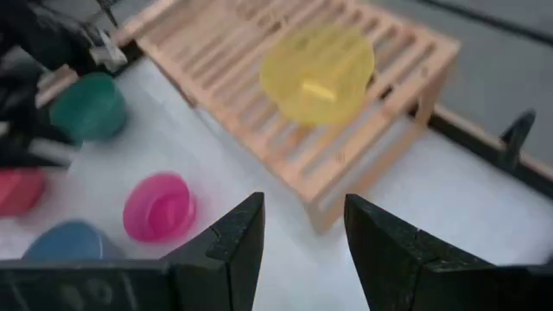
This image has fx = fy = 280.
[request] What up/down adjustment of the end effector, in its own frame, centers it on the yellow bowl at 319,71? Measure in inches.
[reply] Move the gripper 1.4 in up.
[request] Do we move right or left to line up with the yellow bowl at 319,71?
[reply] Confirmed: right.
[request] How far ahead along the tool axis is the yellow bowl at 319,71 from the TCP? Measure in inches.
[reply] 9.1 in along the approach axis.
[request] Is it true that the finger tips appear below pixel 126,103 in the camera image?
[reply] Yes.
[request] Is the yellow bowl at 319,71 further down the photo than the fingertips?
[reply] No.
